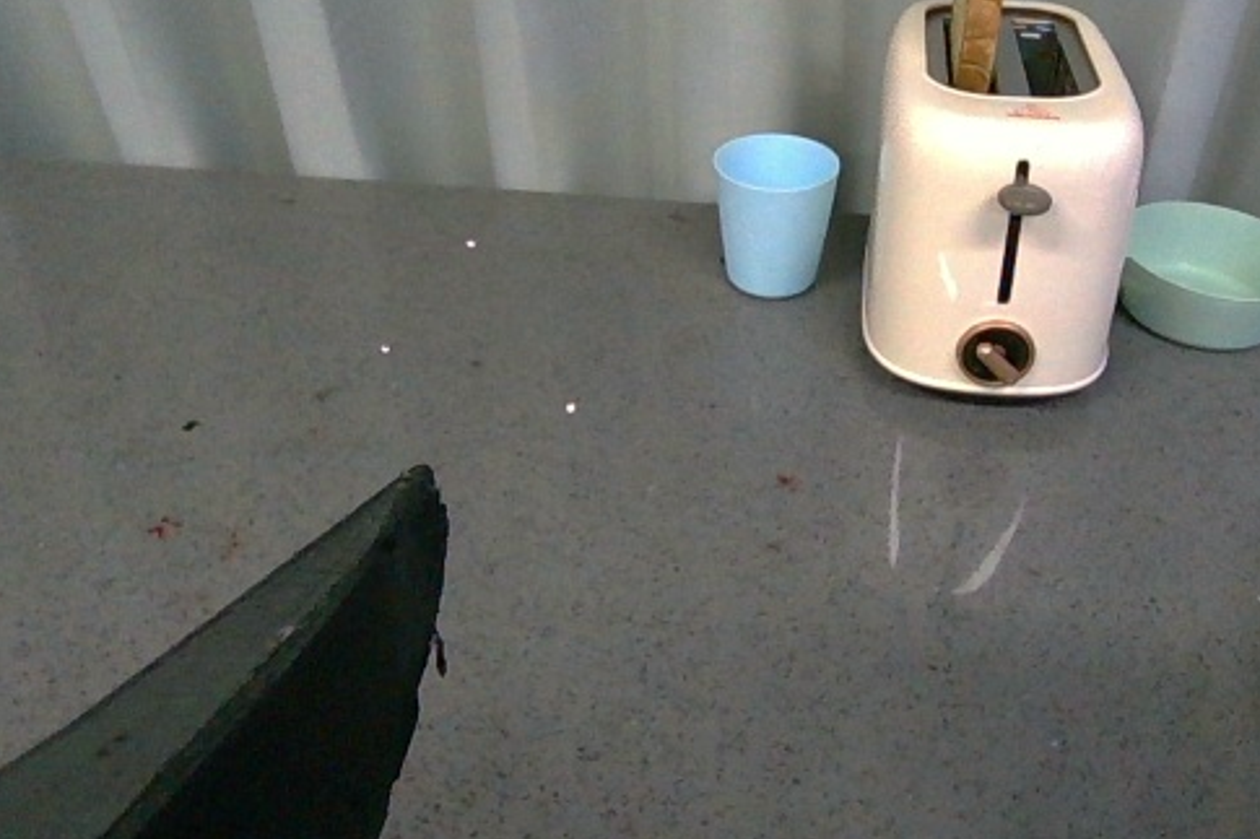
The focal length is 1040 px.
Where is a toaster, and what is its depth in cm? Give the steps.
Pixel: (1004, 188)
Edge pixels: (876, 184), (1131, 212)
Size in pixels = sqrt((1131 - 876)^2 + (212 - 184)^2) = 257 px
Actual size ≈ 12.7 cm
Depth = focal length * actual size / size in pixels = 1040 * 12.7 / 257 = 51.4 cm
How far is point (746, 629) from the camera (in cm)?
43.1
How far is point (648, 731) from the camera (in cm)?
39.0
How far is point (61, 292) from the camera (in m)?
0.634
